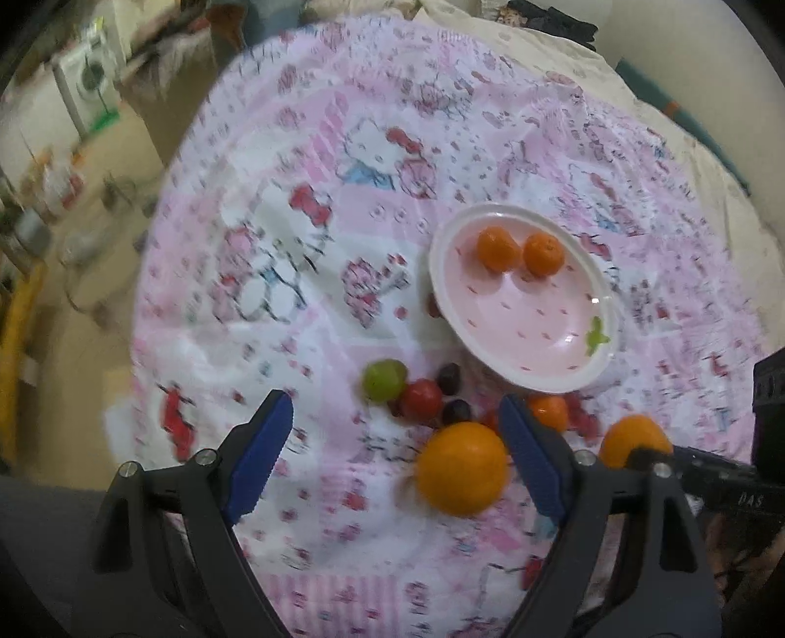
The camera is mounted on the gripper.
1. Can I get the width of the green fruit?
29 millimeters, roughly.
2. What's the z-distance of the pink plate from the camera?
Maybe 254 millimeters.
3. Which one is more in the foreground, the green fruit or the large orange at (x=461, y=472)?
I'd say the large orange.
